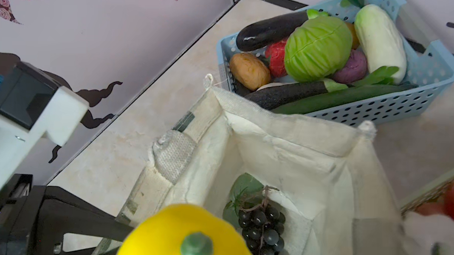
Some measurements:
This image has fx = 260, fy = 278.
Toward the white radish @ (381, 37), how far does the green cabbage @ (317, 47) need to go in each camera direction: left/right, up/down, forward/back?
0.114 metres to the right, 0.024 metres up and 0.033 metres forward
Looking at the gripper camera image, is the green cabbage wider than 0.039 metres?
yes
